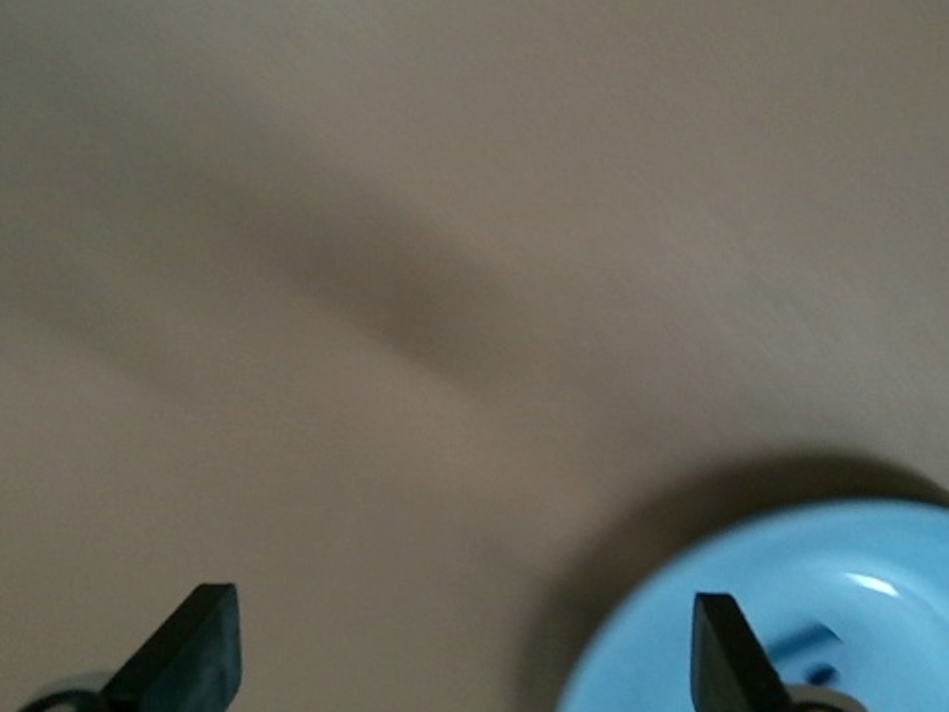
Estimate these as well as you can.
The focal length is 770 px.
Q1. Would you say the round blue plate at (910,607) is less than 7.9 cm from the gripper's fingertips?
A1. no

